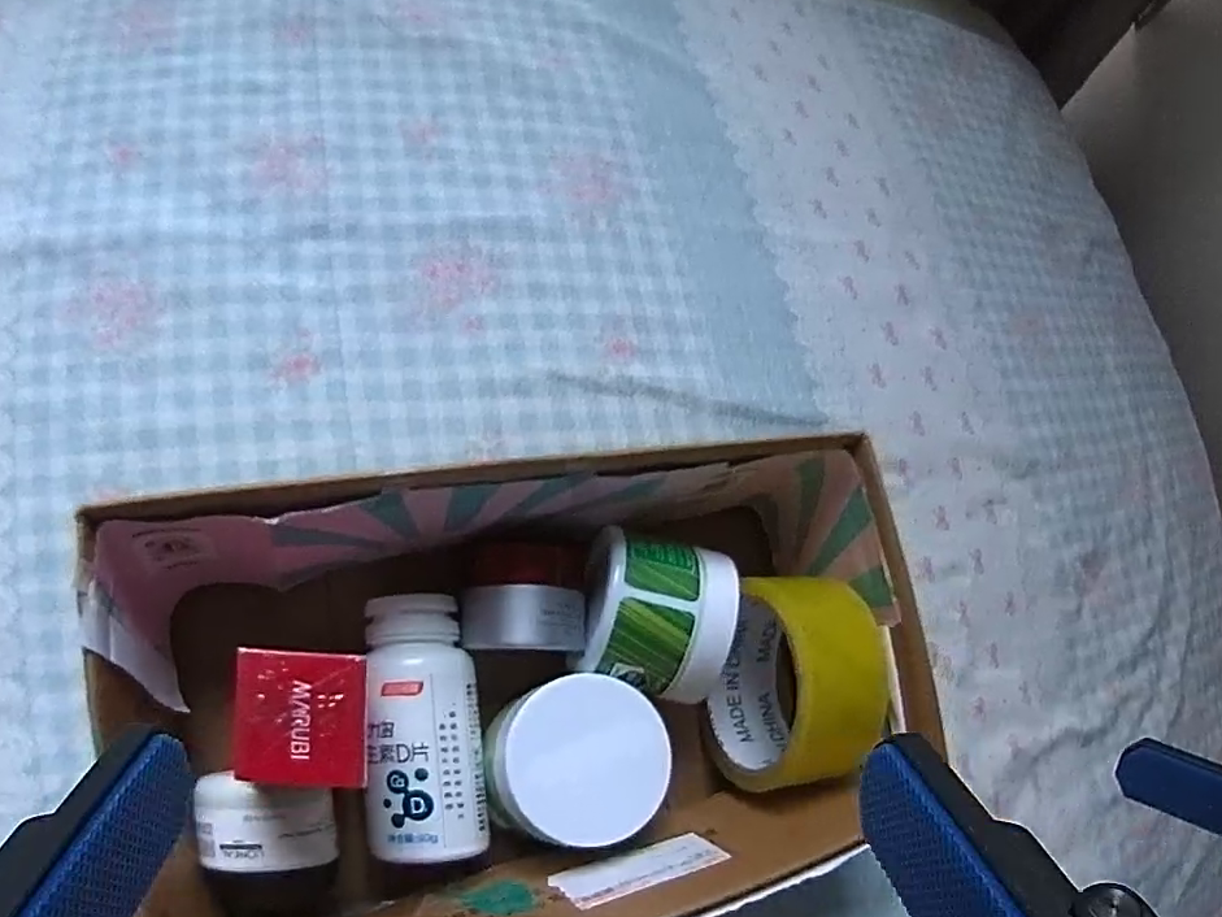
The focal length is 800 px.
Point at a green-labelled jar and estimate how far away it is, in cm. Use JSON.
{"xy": [664, 611], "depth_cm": 31.1}
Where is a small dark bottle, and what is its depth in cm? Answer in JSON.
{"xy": [266, 843], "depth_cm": 25.9}
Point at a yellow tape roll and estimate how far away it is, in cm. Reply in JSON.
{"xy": [801, 682], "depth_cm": 29.5}
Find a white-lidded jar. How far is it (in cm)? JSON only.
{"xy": [587, 759], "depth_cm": 29.7}
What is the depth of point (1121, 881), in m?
0.41
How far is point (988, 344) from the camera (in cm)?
49.9
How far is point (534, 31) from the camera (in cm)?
45.8
